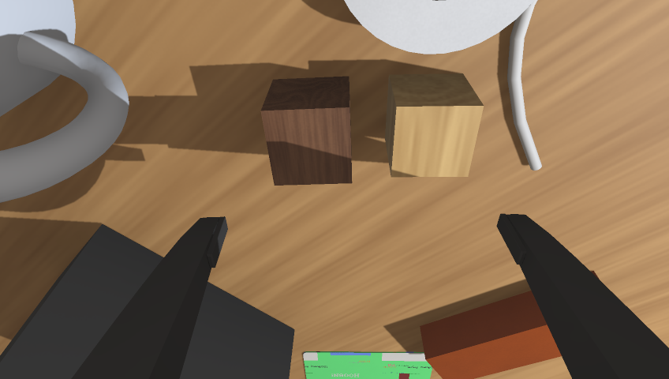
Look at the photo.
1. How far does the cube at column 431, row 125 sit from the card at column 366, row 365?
Best guess: 19.5cm.
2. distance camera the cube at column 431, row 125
That's 12.4cm.
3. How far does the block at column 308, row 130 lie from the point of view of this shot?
12.7cm.
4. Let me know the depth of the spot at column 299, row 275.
I'd say 20.9cm.
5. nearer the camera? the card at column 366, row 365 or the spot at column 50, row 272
It looks like the spot at column 50, row 272 is nearer.
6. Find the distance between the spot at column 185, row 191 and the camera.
It's about 17.7cm away.
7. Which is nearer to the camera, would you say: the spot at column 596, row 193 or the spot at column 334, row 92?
I'd say the spot at column 334, row 92.
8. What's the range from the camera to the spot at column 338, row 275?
About 20.9cm.
